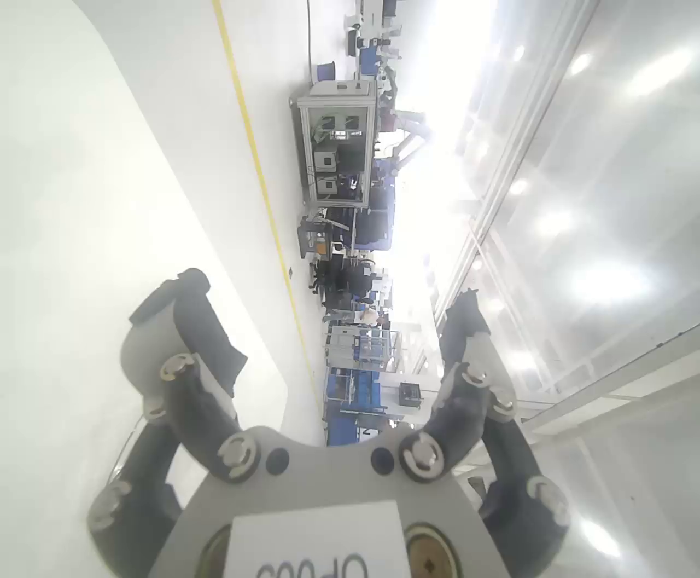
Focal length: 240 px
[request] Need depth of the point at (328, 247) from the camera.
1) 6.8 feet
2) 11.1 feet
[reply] 2)
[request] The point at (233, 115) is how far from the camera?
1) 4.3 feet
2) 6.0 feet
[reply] 2)
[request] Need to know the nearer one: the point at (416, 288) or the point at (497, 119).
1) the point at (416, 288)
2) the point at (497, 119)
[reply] 2)
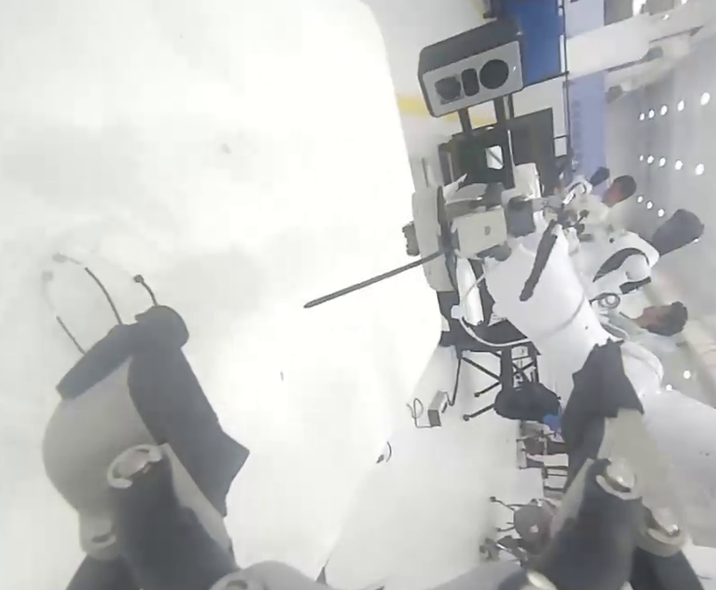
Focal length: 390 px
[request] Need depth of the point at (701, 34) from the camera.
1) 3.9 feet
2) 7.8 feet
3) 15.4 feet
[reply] 3)
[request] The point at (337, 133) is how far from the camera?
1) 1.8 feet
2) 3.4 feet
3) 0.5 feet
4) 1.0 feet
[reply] 1)
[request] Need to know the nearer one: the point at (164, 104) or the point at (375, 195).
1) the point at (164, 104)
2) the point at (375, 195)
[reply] 1)
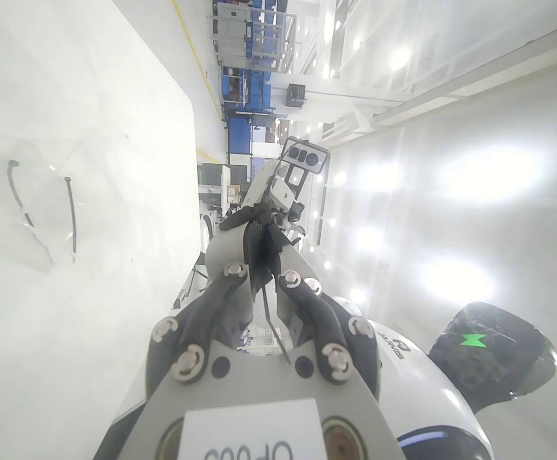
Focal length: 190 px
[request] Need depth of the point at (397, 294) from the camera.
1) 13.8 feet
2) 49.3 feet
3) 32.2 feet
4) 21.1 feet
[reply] 1)
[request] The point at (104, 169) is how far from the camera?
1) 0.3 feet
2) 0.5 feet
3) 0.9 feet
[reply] 3)
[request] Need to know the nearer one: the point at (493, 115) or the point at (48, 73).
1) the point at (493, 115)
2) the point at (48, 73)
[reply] 2)
